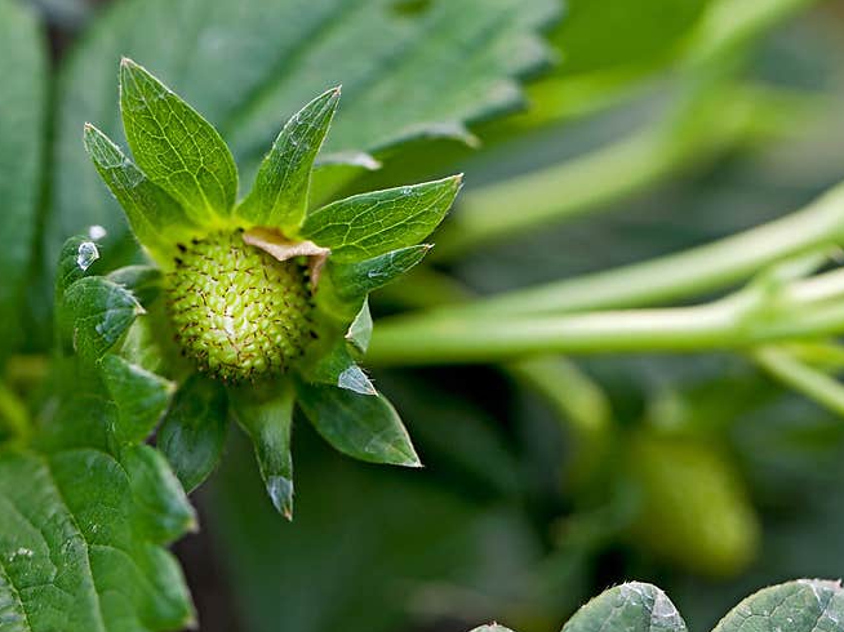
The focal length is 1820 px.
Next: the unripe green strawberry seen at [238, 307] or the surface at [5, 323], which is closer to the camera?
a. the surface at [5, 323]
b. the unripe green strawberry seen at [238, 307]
b
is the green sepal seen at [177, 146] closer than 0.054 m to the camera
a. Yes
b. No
b
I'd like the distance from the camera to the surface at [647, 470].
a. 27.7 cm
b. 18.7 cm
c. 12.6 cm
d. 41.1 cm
b
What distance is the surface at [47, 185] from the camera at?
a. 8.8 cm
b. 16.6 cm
b
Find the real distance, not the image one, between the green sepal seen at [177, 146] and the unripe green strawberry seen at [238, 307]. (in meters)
0.012 m.
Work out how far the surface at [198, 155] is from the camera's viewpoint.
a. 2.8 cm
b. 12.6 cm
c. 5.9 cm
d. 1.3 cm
b
